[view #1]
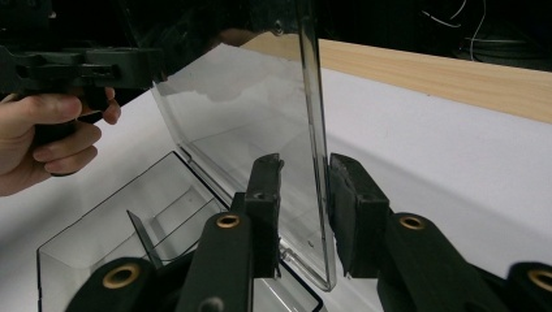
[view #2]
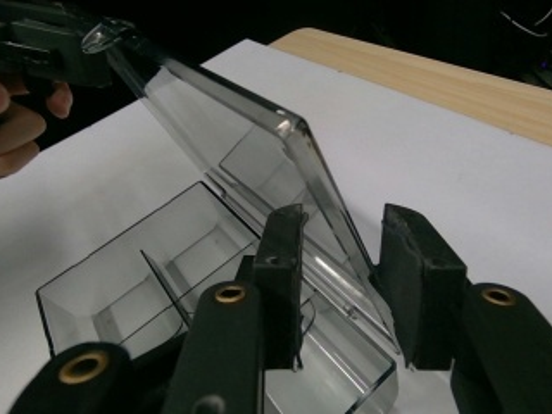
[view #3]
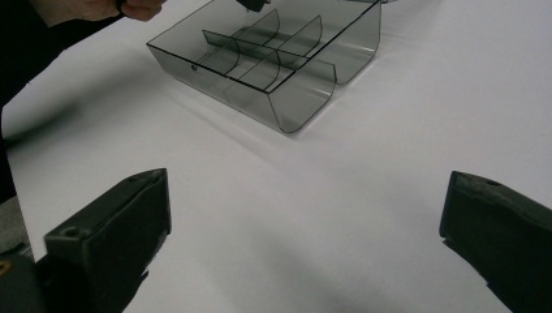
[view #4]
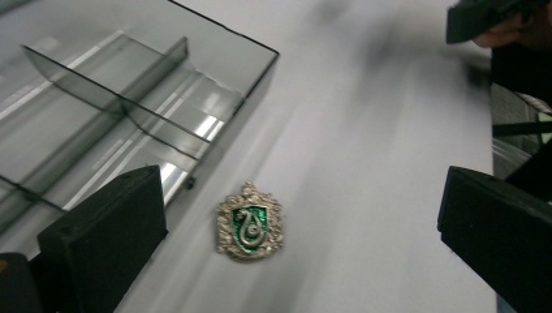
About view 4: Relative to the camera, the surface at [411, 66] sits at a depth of 0.260 m.
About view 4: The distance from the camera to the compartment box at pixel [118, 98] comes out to 0.146 m.
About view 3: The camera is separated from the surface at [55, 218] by 0.220 m.
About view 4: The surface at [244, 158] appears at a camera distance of 0.175 m.
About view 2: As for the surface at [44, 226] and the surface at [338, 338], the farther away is the surface at [44, 226].
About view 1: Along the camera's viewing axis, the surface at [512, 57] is 1.248 m out.
